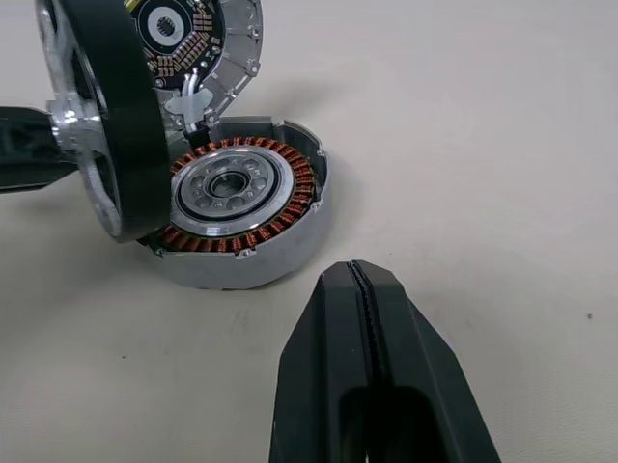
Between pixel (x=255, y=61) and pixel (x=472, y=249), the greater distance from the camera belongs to pixel (x=255, y=61).
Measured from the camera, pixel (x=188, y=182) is 0.176 m away.
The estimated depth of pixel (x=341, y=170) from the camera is 0.207 m.
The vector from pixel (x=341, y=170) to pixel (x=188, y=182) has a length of 0.080 m.
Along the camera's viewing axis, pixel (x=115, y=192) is 0.103 m out.
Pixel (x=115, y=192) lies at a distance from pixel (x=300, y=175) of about 0.089 m.
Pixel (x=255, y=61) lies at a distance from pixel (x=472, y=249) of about 0.140 m.
